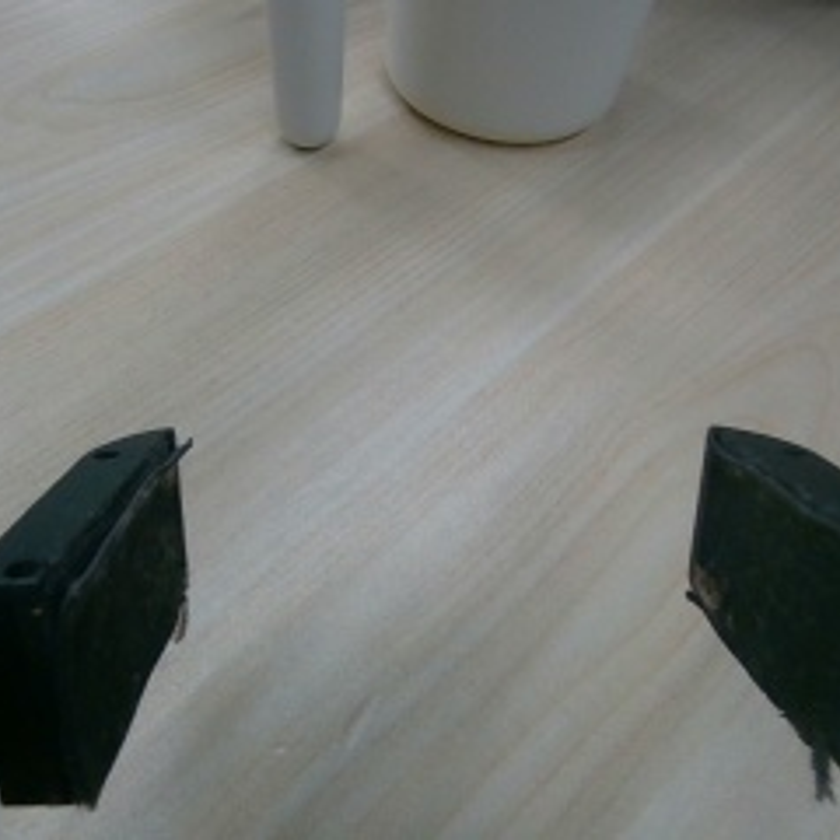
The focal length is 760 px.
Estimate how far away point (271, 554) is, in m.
0.139
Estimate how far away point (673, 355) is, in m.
0.176
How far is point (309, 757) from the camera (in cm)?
12.0
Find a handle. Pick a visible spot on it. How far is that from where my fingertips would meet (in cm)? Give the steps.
Where the fingertips would meet: at (446, 470), depth ≈ 11.4 cm
Handle: at (302, 117), depth ≈ 19.9 cm
Forward = object depth - fingertip depth = 19.9 - 11.4 = 8.5 cm
Right of the fingertips ≈ -3.0 cm
Down from the fingertips ≈ -8.7 cm
Total distance = √(forward² + right² + down²) = √(8.5² + (-3.0)² + (-8.7)²) = 12.5 cm
